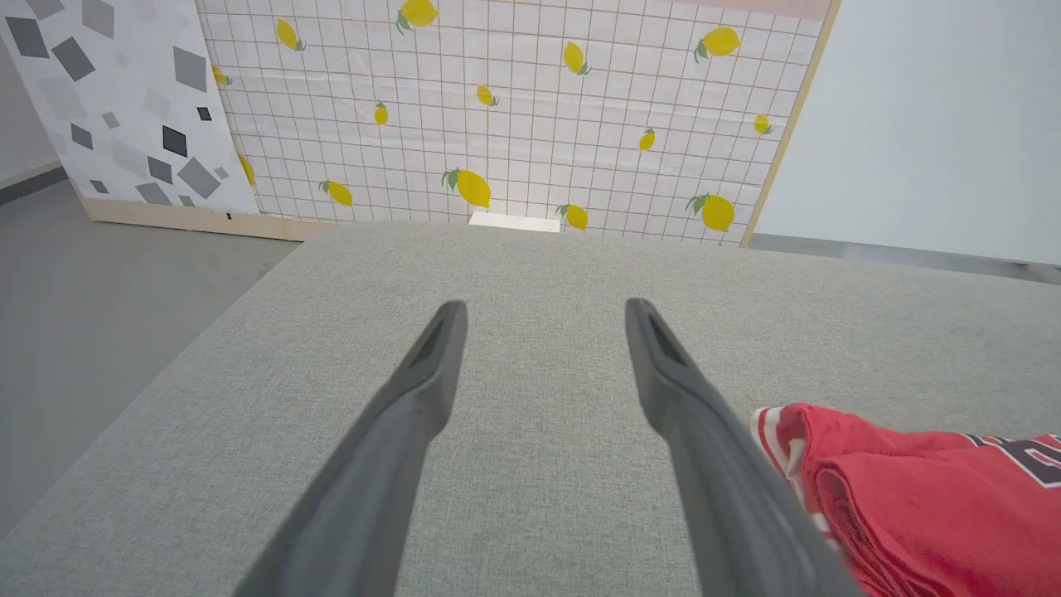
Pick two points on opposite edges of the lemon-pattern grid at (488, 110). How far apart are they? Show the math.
Physical size ~ 126.8 cm
Endpoints: (221, 95), (785, 127)
Size in the image = sqrt((785 - 221)**2 + (127 - 95)**2) = 565 px
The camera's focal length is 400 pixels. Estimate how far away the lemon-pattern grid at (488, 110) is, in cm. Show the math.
Depth = focal length * physical size / size in the image = 400 * 126.8 / 565 = 89.8 cm
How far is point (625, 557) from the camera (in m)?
0.199
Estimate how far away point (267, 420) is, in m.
0.253
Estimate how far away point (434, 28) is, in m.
0.800
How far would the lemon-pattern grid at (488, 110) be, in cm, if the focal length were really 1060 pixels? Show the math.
Depth = focal length * physical size / size in the image = 1060 * 126.8 / 565 = 237.9 cm
